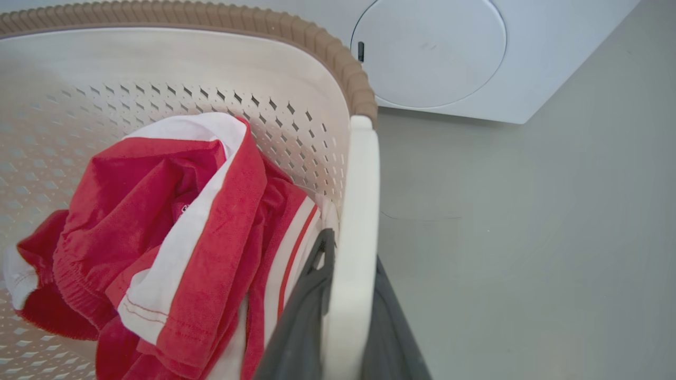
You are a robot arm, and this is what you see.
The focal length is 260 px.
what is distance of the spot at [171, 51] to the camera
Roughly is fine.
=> About 141 millimetres
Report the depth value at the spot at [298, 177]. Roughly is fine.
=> About 204 millimetres
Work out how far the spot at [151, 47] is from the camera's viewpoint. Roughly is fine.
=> About 140 millimetres
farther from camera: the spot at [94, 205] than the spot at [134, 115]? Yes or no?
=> No
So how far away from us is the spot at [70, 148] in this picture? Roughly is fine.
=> About 196 millimetres
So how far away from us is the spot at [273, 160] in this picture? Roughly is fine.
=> About 201 millimetres
